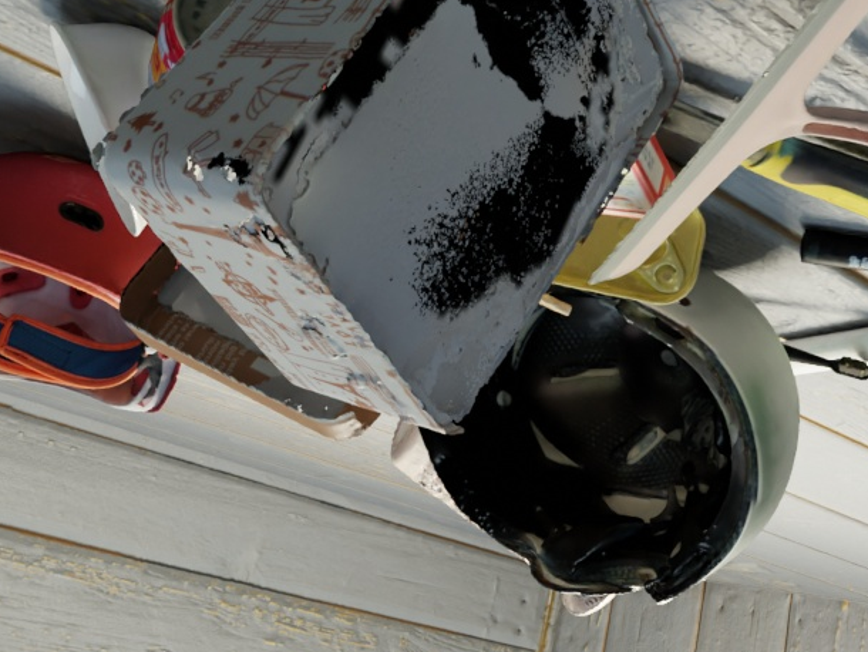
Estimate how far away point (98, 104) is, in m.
0.654
